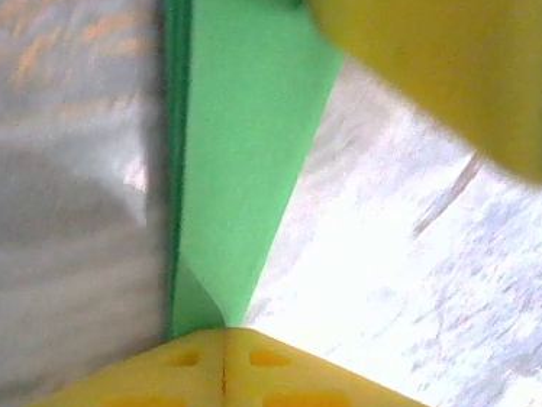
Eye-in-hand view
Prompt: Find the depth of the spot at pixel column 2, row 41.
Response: 2.2in

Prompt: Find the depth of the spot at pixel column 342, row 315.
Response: 4.6in

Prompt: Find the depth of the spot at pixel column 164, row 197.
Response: 3.1in

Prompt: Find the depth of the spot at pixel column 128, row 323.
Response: 3.2in

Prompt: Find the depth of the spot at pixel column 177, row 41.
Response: 2.7in

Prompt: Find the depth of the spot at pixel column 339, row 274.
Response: 4.4in

